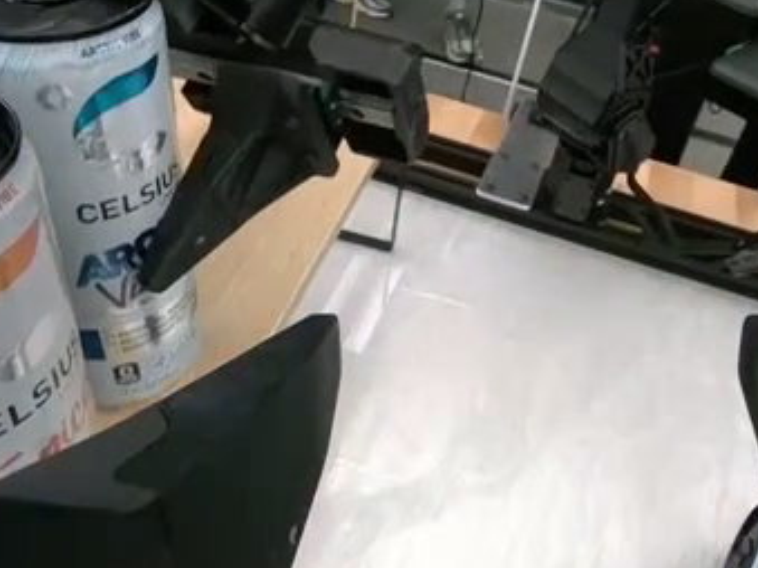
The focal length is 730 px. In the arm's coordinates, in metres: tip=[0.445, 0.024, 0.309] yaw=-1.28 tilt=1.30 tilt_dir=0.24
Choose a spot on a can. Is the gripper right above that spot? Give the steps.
Can: pixel (45, 23)
Spot straight below the gripper: below the image
Offset right in the image ≈ -0.115 m
Offset up in the image ≈ 0.091 m
Image right, in the arm's axes = (cos(yaw), sin(yaw)) = (cos(-1.28), sin(-1.28)) = (0.287, -0.958)
Image up, in the arm's axes = (-sin(yaw), cos(yaw)) = (0.958, 0.287)
Move = offset right × image right + offset up × image up = -0.115 × (0.287, -0.958) + 0.091 × (0.958, 0.287) = (0.054, 0.136) m
New position = tip + move = (0.445, 0.024) + (0.054, 0.136) = (0.499, 0.160) m
Distance to move = √(0.054² + 0.136²) = 0.146 m
Lined up (within 0.02 m)? 0.146 ≥ 0.02, so no
